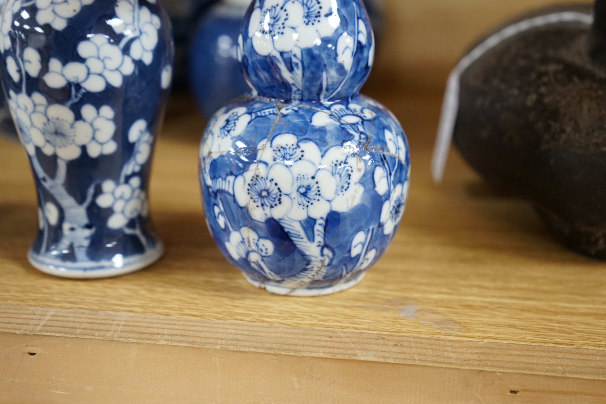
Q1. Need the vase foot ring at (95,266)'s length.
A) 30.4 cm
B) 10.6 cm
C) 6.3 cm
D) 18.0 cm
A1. C

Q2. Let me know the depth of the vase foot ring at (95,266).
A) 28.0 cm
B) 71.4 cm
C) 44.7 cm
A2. C

